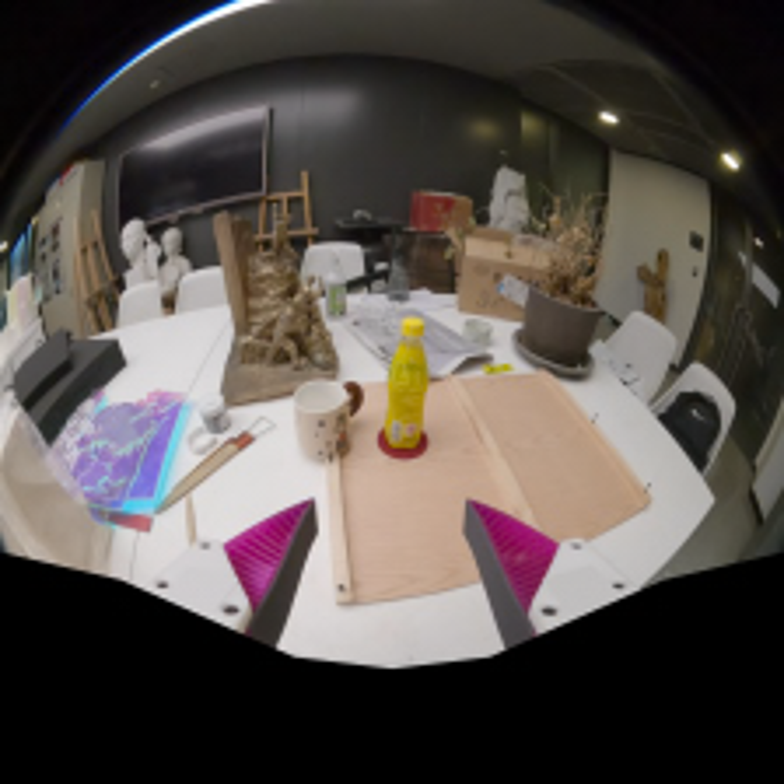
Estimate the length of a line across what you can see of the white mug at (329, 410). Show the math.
Actual size: about 12.1 cm
Opposite edges: (329, 383), (329, 456)
Size in pixels = 456 - 383 = 73 px
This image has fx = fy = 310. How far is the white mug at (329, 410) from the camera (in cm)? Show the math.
Distance from the camera = focal length * actual size / size in pixels = 310 * 12.1 / 73 = 51.4 cm
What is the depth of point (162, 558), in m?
0.30
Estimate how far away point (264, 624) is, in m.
0.07
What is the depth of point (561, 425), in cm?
58.9
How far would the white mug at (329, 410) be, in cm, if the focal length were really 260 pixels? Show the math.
Distance from the camera = focal length * actual size / size in pixels = 260 * 12.1 / 73 = 43.1 cm
